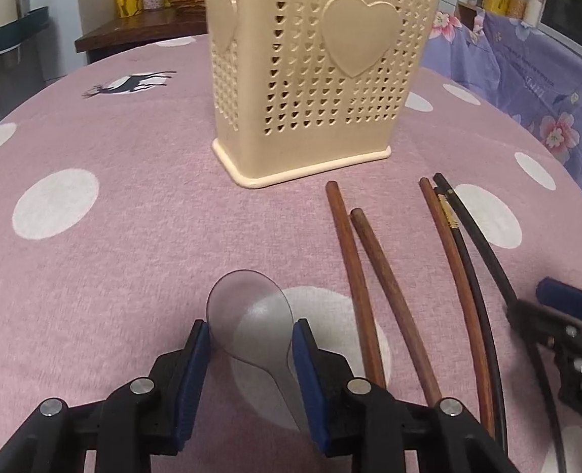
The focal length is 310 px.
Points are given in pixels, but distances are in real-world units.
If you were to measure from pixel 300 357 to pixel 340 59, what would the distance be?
0.479 ft

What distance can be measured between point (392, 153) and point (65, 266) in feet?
0.805

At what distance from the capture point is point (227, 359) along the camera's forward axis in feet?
0.390

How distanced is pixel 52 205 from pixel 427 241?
243mm

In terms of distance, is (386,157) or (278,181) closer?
(278,181)

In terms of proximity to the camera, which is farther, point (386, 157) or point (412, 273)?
point (386, 157)

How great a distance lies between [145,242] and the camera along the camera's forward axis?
5.99 inches

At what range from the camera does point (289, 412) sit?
0.353 ft

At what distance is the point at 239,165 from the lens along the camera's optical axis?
7.34 inches

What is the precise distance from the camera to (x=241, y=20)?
115mm

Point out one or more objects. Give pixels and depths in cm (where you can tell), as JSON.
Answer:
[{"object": "cream basket", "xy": [322, 60], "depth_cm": 14.4}, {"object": "purple flowered cloth", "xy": [555, 76]}]

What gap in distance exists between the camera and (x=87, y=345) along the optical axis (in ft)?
0.361

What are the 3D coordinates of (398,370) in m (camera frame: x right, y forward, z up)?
(0.050, 0.125, -0.059)

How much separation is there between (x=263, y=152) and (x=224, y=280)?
78mm

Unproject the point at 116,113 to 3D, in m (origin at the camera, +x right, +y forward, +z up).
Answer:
(-0.160, 0.244, 0.119)

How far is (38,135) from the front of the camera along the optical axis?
21.6cm

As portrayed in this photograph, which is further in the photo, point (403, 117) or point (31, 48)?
point (31, 48)

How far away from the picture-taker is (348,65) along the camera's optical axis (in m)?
0.153
